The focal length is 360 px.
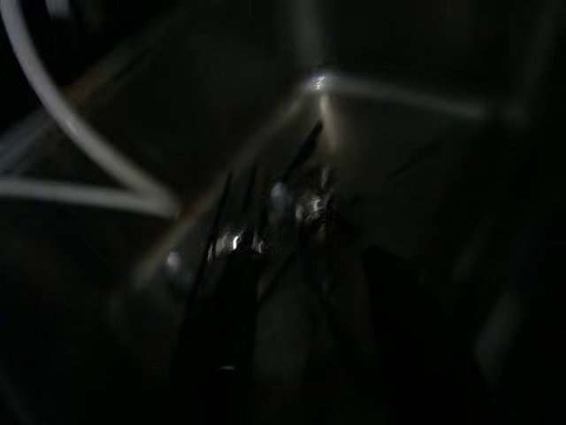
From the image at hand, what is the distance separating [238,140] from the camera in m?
0.410

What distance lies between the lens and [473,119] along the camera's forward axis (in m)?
0.363

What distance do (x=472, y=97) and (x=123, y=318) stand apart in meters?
0.404

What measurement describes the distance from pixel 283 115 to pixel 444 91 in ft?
0.583

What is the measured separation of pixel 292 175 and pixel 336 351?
0.189 metres

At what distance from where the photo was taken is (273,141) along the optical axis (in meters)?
0.412

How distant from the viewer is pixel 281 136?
1.359 feet

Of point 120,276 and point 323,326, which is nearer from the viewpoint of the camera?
point 323,326

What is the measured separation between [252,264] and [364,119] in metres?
0.329

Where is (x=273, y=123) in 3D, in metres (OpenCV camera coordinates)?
(-0.014, -0.104, 0.424)

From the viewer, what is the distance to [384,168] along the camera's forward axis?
0.360 metres

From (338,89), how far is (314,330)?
291mm

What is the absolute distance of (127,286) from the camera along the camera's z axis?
358 mm

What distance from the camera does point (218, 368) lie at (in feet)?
0.235

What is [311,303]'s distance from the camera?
25.9 centimetres

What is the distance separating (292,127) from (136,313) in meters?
0.257

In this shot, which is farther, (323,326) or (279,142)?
(279,142)

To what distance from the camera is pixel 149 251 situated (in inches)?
14.69

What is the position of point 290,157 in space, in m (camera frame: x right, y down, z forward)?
(0.005, -0.060, 0.396)

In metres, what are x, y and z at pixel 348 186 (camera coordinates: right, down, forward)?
(0.062, -0.025, 0.358)
